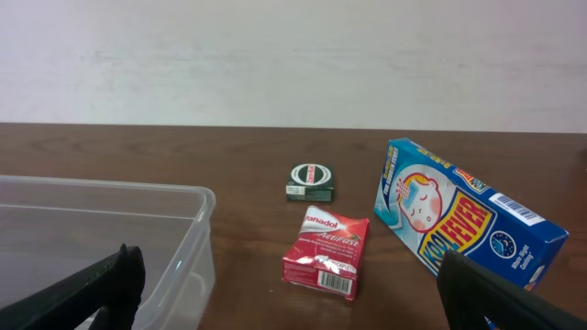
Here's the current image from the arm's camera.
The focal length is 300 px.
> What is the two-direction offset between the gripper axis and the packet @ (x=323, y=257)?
right by 0.029 meters, down by 0.119 meters
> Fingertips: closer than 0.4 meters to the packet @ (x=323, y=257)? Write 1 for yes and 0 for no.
1
